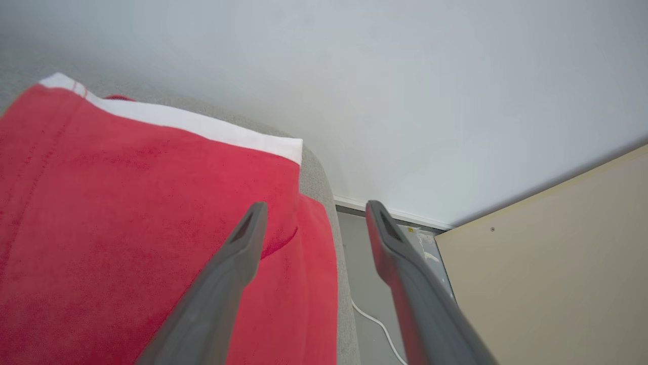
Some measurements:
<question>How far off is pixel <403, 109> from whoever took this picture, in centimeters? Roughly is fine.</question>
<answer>41 centimeters</answer>
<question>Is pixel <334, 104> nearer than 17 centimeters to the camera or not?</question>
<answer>No</answer>
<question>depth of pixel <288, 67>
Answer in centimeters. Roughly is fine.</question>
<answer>34 centimeters</answer>
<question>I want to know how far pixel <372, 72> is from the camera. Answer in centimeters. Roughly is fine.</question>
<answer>36 centimeters</answer>
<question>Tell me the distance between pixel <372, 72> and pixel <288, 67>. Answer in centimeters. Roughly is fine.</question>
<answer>12 centimeters</answer>
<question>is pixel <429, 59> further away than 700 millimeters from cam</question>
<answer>No</answer>
